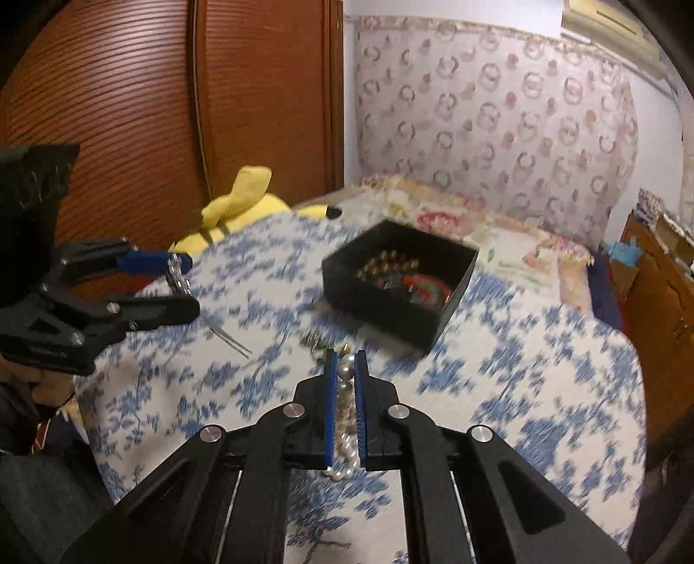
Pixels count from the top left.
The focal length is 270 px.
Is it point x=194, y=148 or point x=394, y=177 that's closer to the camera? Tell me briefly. That would be point x=194, y=148.
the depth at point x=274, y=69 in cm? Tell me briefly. Looks like 77.2 cm.
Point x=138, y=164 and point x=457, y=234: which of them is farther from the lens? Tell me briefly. Point x=457, y=234 is farther.
